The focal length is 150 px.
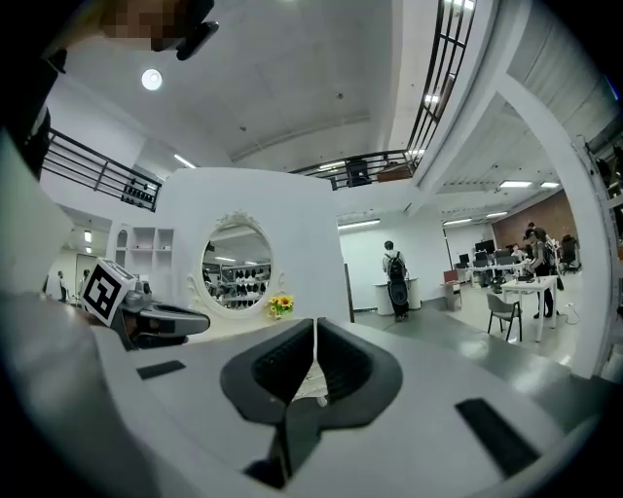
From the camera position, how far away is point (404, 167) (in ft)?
9.22

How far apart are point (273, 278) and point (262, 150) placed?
589.5 cm

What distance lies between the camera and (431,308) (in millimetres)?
2738

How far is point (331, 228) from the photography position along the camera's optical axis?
1.30 meters

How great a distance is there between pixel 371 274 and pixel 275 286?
325.4 centimetres

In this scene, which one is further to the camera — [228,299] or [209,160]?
[209,160]

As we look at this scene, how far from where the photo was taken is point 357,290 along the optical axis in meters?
3.70

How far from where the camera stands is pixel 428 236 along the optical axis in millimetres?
3449

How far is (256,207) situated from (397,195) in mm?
2640

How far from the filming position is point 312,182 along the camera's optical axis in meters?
1.40

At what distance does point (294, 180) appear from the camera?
144.5 centimetres

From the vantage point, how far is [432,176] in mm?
1958

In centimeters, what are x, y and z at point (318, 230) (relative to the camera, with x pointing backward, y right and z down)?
(-127.8, 3.0, -15.5)

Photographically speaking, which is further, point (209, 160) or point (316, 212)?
point (209, 160)

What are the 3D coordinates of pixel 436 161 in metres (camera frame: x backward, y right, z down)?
(-1.724, 1.905, -1.352)

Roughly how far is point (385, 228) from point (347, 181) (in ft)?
5.47

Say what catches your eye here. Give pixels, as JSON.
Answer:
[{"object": "round lamp", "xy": [150, 81]}]

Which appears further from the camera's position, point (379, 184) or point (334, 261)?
point (379, 184)
